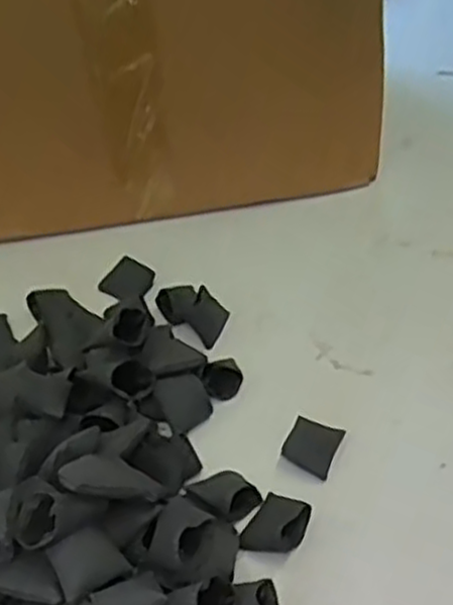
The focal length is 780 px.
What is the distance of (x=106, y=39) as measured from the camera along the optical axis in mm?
666

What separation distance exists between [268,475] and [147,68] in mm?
347

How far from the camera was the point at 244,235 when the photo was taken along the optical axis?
2.276ft

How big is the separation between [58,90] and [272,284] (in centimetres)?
23.8

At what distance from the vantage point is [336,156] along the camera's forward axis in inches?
30.47

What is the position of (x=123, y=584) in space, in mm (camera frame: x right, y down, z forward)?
(-56, 152, 411)

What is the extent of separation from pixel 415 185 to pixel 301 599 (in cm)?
42.6

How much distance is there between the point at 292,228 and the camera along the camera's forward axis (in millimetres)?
699

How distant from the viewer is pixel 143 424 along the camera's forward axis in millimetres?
509

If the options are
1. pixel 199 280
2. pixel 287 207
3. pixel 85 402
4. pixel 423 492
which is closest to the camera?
pixel 423 492

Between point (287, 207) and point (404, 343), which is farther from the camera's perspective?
point (287, 207)

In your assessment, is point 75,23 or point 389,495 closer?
point 389,495

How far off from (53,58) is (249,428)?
0.342 meters

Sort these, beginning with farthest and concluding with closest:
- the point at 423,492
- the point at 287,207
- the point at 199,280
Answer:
the point at 287,207, the point at 199,280, the point at 423,492

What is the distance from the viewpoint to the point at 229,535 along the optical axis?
1.501 feet

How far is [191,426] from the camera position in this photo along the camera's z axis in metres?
0.554

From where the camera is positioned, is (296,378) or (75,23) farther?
(75,23)

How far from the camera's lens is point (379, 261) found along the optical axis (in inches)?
26.23

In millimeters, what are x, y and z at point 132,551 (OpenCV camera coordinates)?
(-55, 146, 447)

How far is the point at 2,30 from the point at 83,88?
69mm

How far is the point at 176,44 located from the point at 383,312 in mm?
333

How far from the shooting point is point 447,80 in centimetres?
86.0

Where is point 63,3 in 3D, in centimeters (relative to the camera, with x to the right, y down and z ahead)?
(-11.9, -21.7, 65.2)
